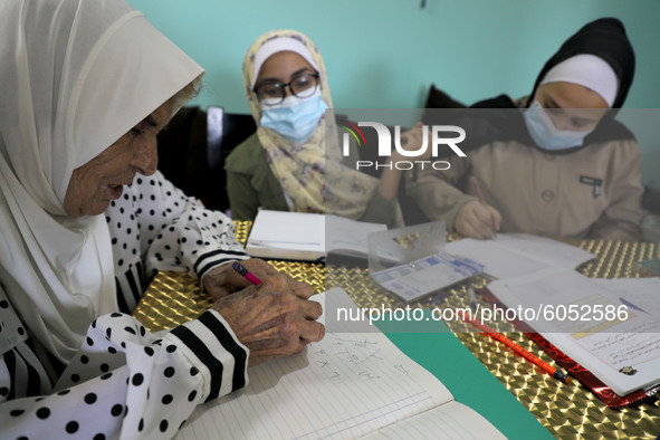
[request] What's the camera's distance to the girl wearing glasses? Write numbers in words.
[reply] One hundred twenty-nine centimetres
[request] How far do you reckon the girl wearing glasses at 299,142 is from the spot at pixel 218,361? Write numbers in words.
[reply] Eighty-five centimetres
[request] Is the pen at 516,348 farther from the camera than the eyeglasses, or is it the other way around?
[reply] The eyeglasses
[request] distance the pen at 516,348 and the eyeglasses at 294,86
Write numbers in words.
[reply] Eighty-three centimetres
[request] Where along the depth axis is the spot at pixel 575,293, counting from the camera? Write numbers in words.
[reply] Sixty-three centimetres
[request] how far away is the spot at pixel 218,361 from the camera in this shot
Write numbers in words.
[reply] Fifty centimetres
